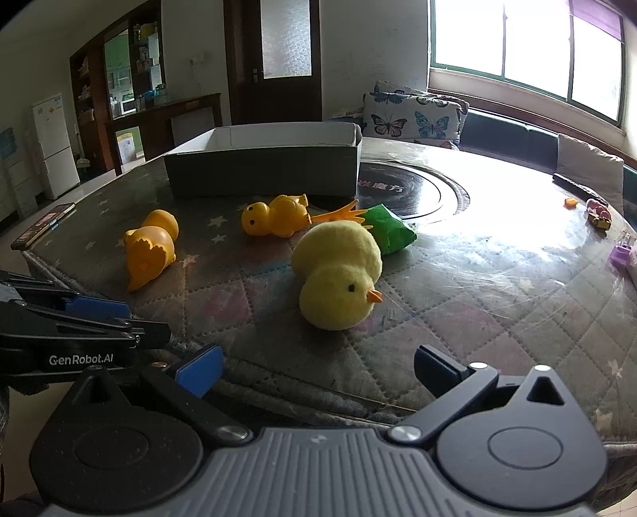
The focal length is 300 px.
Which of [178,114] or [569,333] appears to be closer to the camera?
[569,333]

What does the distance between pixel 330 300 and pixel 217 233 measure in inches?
7.46

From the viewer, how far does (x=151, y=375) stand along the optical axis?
7.6cm

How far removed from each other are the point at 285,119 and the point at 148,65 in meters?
1.915

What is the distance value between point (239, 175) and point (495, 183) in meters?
0.440

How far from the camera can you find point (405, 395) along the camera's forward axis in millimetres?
159

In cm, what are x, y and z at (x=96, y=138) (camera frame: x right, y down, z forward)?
(-310.0, -191.0, 294.3)

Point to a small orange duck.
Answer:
(275,217)

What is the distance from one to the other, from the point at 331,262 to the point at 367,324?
54 mm

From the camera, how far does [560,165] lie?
1.342 metres

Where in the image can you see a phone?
(44, 225)

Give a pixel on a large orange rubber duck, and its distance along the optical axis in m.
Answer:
(151,247), 0.222 m

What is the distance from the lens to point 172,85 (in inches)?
86.32

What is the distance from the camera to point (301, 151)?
0.342m

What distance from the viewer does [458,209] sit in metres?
0.356

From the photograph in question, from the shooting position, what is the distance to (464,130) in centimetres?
156.5

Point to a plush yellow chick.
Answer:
(339,271)

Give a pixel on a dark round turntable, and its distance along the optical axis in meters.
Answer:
[406, 191], 0.408 meters

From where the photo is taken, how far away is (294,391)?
16.5 cm

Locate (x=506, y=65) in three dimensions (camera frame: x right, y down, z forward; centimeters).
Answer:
(166.4, -186.0, 170.4)

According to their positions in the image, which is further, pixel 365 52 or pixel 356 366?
pixel 365 52

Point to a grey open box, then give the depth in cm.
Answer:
[263,163], 35.6 cm

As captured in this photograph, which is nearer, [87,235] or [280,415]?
[280,415]
